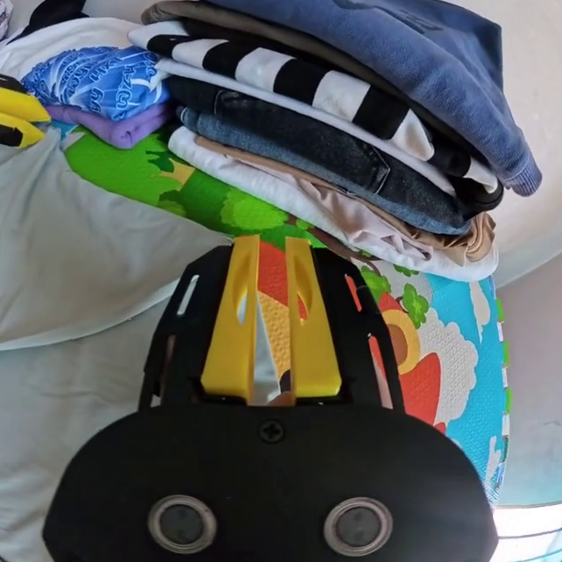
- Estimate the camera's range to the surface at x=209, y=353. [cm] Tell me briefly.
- Looks like 7.0 cm.
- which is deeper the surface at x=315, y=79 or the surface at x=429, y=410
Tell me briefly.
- The surface at x=429, y=410 is further away.
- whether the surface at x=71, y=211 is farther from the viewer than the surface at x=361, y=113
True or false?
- True.
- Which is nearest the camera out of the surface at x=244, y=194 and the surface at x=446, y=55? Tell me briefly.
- The surface at x=446, y=55 is nearer.
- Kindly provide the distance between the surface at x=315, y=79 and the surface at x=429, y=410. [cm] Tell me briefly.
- ~40.6 cm
